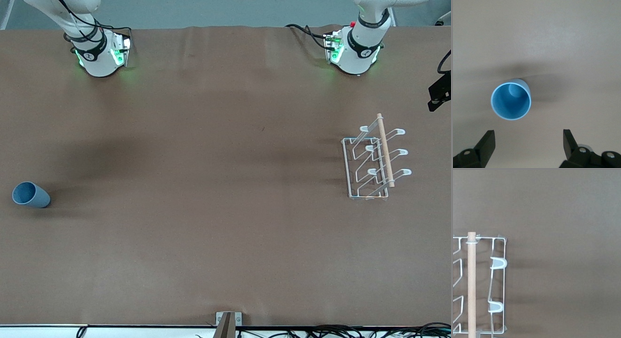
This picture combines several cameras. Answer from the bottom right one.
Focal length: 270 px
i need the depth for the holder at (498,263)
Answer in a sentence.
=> The distance from the camera to the holder at (498,263) is 50.5 centimetres.
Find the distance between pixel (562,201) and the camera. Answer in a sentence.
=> The depth of pixel (562,201) is 63.8 centimetres.
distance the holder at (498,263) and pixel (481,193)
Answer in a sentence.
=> Between the holder at (498,263) and pixel (481,193), the distance is 19.1 centimetres.
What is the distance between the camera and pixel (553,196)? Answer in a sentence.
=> The camera sees pixel (553,196) at a depth of 63.4 centimetres.
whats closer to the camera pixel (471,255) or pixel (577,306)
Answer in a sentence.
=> Between pixel (471,255) and pixel (577,306), the one closer to the camera is pixel (471,255).
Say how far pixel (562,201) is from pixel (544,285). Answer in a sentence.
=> The distance separating pixel (562,201) and pixel (544,285) is roughly 19.9 centimetres.
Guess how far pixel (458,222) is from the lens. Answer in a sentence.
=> Measured from the camera, pixel (458,222) is 60.3 centimetres away.
